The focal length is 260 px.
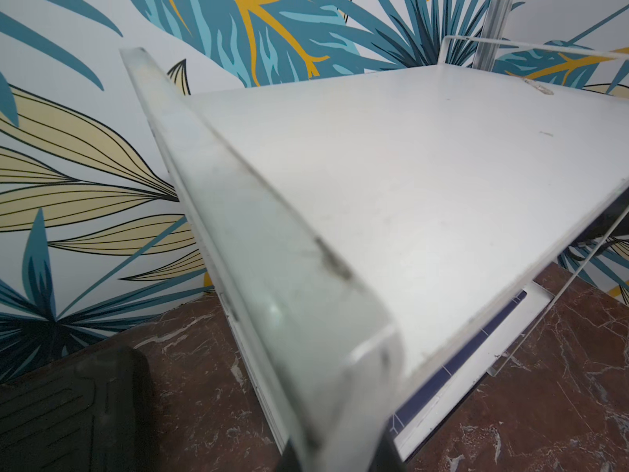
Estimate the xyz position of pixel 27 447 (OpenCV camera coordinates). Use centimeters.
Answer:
(-27.3, 19.0, 28.0)

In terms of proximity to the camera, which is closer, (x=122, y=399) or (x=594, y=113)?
(x=594, y=113)

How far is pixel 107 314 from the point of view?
0.45 metres

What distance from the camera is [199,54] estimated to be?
344mm

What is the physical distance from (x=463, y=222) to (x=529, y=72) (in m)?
0.70

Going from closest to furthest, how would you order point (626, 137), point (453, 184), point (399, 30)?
point (453, 184) < point (626, 137) < point (399, 30)

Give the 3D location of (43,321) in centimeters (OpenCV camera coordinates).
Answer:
(-37.8, 11.3, 40.8)

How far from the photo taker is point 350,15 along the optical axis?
16.16 inches

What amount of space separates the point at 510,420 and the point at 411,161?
1.371 feet

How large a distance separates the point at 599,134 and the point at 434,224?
12.5 centimetres

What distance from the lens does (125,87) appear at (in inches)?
12.84

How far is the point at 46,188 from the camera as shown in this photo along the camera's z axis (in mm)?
337

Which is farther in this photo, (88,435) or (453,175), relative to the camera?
(88,435)

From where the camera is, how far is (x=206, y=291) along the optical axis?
52.4 centimetres

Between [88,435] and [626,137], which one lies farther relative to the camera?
[88,435]

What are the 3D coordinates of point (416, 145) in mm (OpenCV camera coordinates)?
(41, -34, 102)

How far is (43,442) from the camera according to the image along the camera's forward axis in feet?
0.92

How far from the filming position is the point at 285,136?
0.10m

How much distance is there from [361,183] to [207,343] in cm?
43.3

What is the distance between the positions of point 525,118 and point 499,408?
380mm

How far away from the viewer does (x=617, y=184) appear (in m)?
0.08

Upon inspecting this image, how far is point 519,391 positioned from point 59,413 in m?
0.56

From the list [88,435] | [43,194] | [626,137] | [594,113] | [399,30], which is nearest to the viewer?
[626,137]
